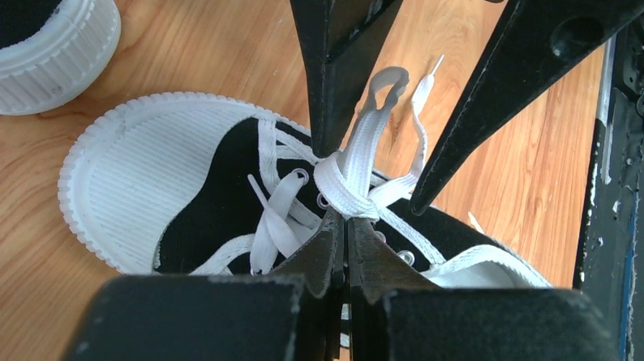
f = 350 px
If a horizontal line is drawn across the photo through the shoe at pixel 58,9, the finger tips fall below it.
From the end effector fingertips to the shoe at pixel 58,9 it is 12.8 cm.
